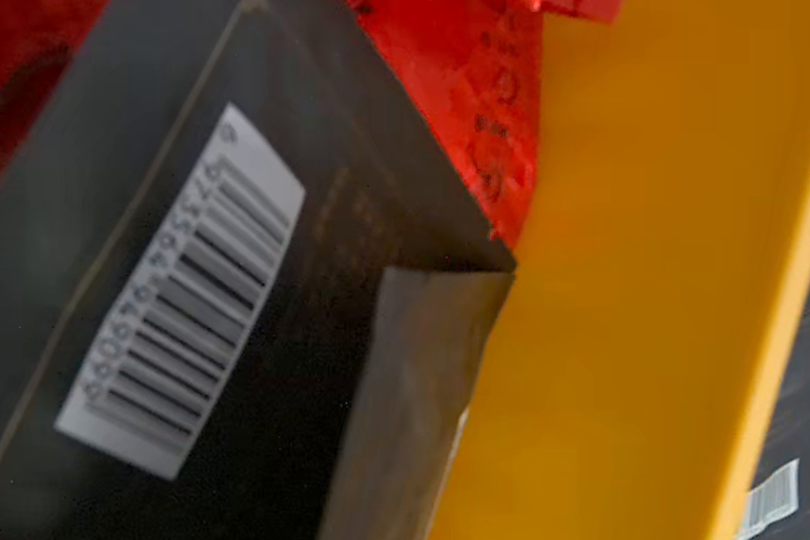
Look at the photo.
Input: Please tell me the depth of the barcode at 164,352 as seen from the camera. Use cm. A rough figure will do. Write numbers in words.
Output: eight centimetres
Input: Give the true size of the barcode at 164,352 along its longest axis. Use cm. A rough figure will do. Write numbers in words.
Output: four centimetres
